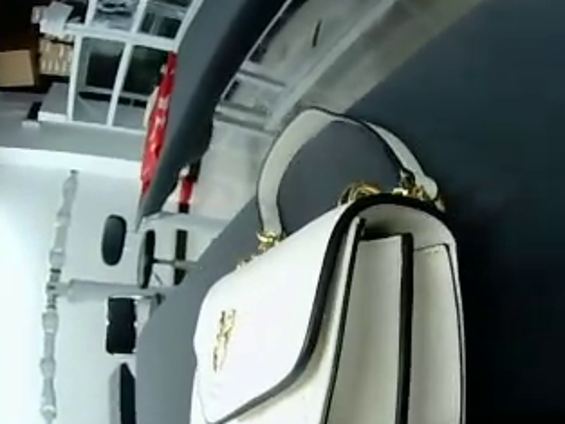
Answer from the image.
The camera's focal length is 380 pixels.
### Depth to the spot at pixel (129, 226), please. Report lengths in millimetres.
It's about 3374 mm away.

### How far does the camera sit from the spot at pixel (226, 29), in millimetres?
The spot at pixel (226, 29) sits about 737 mm away.

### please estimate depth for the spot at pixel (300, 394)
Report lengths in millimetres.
112 mm, roughly.

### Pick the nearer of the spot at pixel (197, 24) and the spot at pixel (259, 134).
The nearer one is the spot at pixel (197, 24).

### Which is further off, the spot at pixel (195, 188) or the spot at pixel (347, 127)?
The farther one is the spot at pixel (195, 188).

